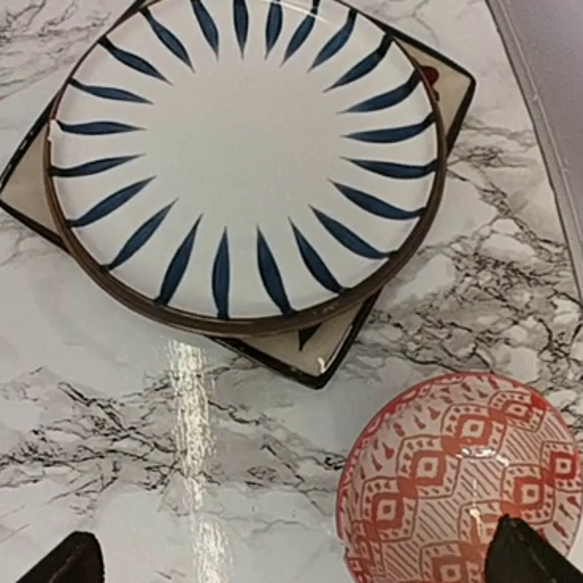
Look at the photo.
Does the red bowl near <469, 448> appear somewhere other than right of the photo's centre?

no

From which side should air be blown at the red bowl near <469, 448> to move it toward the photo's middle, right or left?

right

